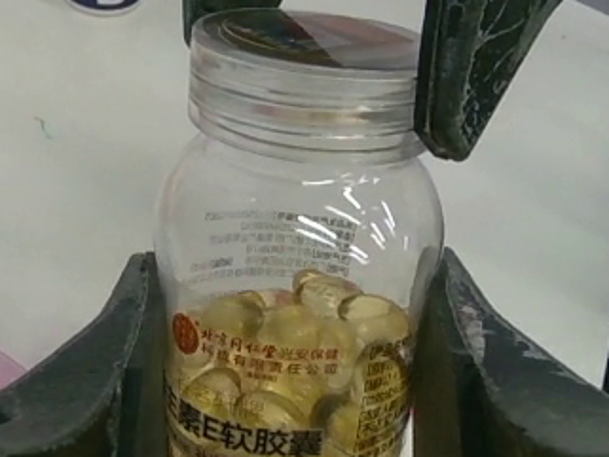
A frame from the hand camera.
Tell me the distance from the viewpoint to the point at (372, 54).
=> 0.104 m.
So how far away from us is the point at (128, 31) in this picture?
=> 0.443 m.
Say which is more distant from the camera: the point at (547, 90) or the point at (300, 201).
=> The point at (547, 90).
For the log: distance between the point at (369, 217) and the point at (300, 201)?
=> 0.010 m.
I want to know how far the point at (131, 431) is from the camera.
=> 0.099 m.
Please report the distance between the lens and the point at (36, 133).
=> 0.378 m.
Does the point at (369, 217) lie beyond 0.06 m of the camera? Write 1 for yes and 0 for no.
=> 1
